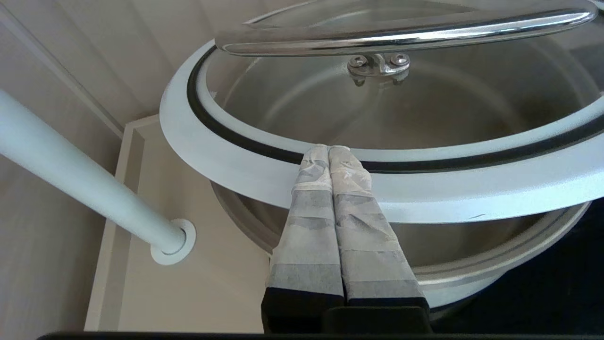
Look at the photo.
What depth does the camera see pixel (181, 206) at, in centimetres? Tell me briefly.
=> Pixel (181, 206) has a depth from the camera of 40.2 cm.
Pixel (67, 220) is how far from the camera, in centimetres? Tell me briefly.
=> The camera sees pixel (67, 220) at a depth of 36.4 cm.
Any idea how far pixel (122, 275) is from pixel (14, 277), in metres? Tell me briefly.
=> A string stretched from pixel (122, 275) to pixel (14, 277) would measure 0.093 m.
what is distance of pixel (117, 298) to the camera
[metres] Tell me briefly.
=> From the viewpoint of this photo, pixel (117, 298) is 0.336 m away.
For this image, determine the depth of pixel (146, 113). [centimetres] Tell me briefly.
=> Pixel (146, 113) appears at a camera distance of 47.5 cm.
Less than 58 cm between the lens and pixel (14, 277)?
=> yes
